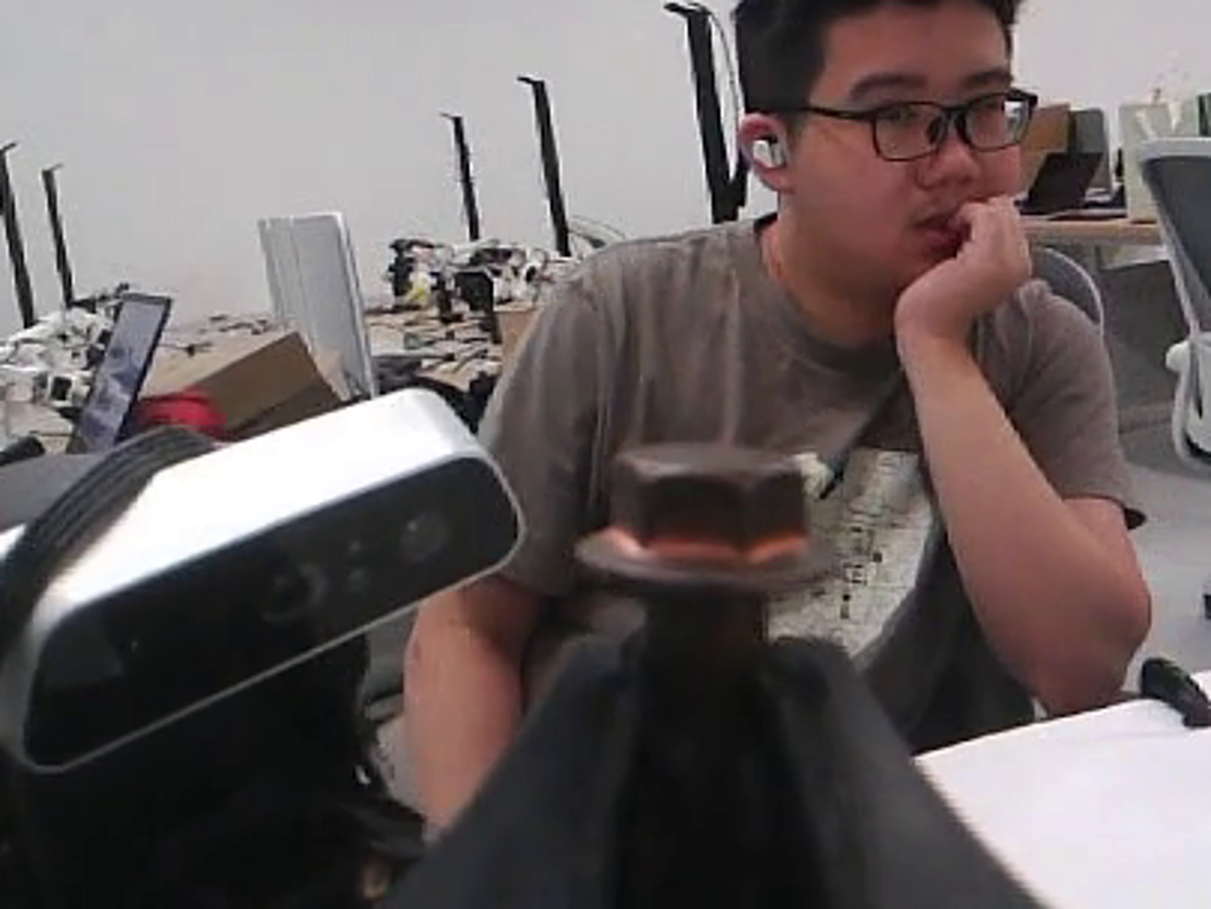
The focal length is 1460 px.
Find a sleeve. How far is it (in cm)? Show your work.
Pixel: (542, 420)
Opposite edges: (524, 585), (557, 288)
Span in pixels = sqrt((557 - 524)^2 + (585 - 288)^2) = 299 px
Physical span: about 19.7 cm
Depth = focal length * physical span / span in pixels = 1460 * 19.7 / 299 = 96.2 cm
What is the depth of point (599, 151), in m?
4.514
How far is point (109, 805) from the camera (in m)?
0.202
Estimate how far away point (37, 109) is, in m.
4.018
